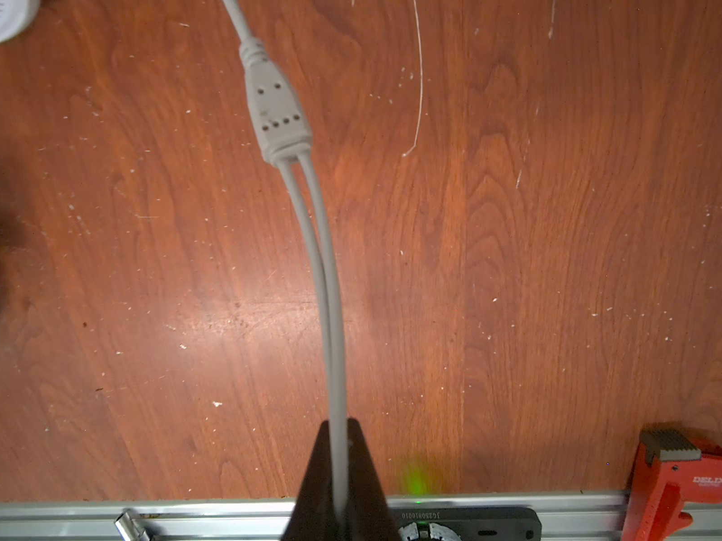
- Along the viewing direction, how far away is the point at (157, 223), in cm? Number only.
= 20.3
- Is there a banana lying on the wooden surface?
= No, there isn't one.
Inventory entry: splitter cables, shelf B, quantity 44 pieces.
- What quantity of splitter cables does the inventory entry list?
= 44 pieces
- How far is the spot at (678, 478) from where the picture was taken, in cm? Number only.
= 24.6
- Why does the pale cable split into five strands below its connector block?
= It actually splits into two strands, not five.
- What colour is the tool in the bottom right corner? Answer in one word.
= Red
